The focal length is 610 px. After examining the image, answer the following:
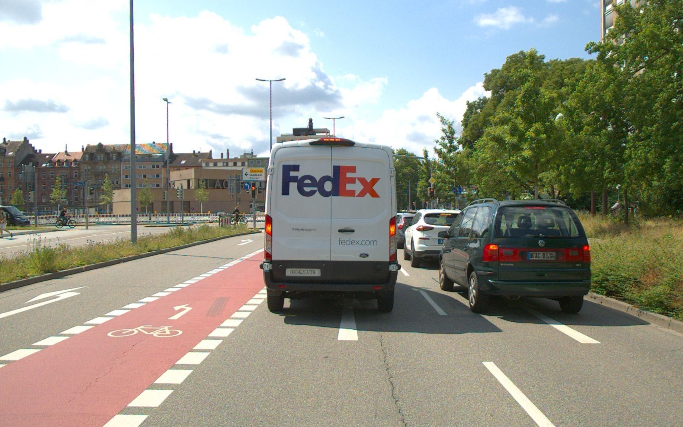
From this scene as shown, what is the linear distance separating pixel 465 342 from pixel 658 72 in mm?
23882

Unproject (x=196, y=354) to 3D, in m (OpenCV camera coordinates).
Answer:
(-1.60, 1.48, 6.76)

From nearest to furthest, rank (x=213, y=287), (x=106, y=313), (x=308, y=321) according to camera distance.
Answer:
(x=308, y=321) → (x=106, y=313) → (x=213, y=287)

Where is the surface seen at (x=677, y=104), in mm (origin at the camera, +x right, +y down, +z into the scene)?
(14370, -4424, 25813)

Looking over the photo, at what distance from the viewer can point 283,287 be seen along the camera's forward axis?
863 cm

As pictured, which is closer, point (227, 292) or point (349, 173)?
point (349, 173)

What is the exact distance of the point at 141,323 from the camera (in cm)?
837

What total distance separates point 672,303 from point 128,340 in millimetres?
7435

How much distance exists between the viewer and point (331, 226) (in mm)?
8671

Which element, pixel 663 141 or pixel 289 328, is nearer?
pixel 289 328

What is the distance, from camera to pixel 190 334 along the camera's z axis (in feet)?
25.5

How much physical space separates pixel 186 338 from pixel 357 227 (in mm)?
2729

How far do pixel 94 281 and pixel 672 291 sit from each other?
36.4 ft

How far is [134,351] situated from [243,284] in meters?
6.22

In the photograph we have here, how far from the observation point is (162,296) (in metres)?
11.2

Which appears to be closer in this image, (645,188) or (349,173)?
(349,173)

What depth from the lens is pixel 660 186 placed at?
119 feet

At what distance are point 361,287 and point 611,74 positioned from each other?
23.2m

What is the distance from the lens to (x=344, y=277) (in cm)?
863

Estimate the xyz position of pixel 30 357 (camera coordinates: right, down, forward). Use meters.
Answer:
(-3.23, 1.43, 6.41)

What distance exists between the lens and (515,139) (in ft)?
57.3

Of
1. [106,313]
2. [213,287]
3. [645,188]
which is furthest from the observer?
[645,188]

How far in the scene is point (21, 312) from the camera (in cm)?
934
